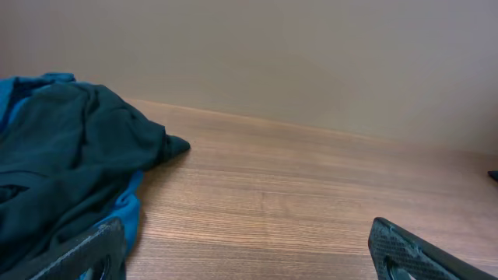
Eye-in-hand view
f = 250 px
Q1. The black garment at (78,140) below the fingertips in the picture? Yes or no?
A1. No.

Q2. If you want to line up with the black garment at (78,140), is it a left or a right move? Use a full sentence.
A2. Measured against the claw, the black garment at (78,140) lies left.

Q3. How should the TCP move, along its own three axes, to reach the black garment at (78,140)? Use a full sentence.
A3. In the end effector's own frame, reaching the black garment at (78,140) takes a move of 0.194 meters left, 0.053 meters down and 0.185 meters forward.

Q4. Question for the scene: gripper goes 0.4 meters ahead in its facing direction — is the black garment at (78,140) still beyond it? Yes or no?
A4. no

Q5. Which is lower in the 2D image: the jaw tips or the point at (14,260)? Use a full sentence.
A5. The point at (14,260) is lower in the 2D image.

